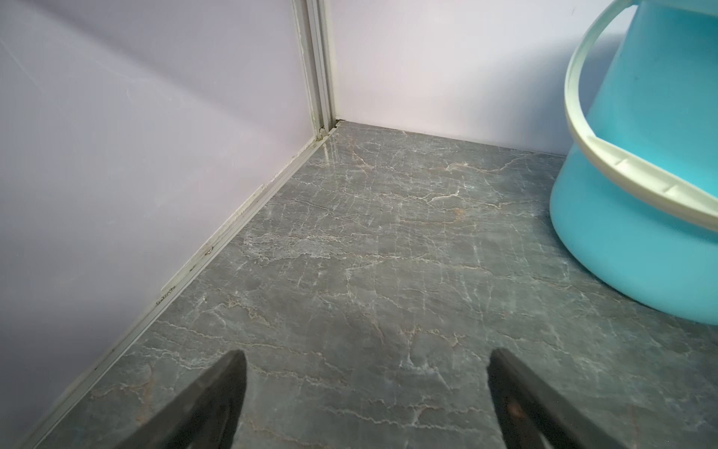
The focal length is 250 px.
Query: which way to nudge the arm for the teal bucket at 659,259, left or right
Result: Right, I think.
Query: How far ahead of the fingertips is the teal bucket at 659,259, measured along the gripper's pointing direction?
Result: 7.8 centimeters ahead.
